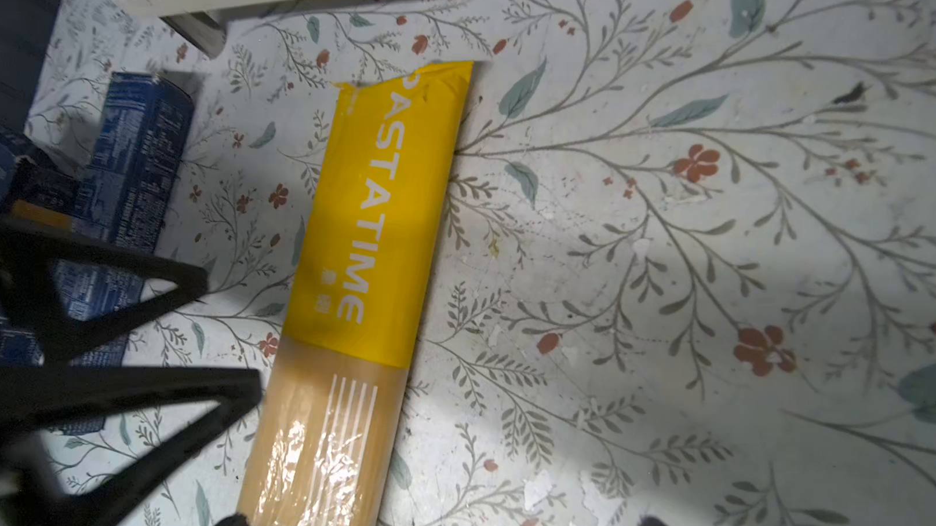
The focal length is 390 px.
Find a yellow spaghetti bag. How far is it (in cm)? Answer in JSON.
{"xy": [316, 469], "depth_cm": 19.4}
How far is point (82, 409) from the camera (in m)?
0.105
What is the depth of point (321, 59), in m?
0.267
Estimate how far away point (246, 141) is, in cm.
28.8
